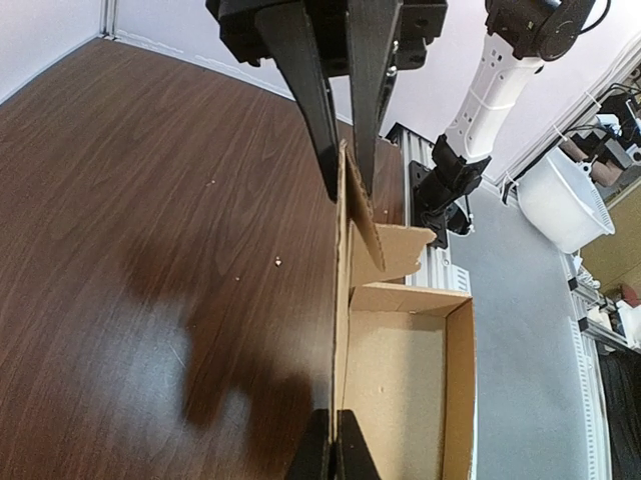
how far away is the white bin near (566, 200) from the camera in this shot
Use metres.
Approximately 0.622 metres

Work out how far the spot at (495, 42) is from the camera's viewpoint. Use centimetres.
Approximately 30.6 centimetres

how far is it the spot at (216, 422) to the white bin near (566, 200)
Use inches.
Approximately 30.4 inches

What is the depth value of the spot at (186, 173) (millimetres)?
Approximately 388 millimetres

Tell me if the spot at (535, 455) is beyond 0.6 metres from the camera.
No

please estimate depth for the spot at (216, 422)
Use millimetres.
Approximately 261 millimetres

